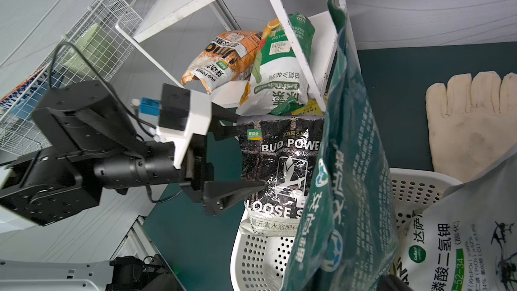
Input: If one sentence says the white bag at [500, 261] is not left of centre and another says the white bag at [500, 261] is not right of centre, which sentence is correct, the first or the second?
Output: the first
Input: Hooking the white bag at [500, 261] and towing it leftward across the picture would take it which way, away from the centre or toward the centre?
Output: toward the centre
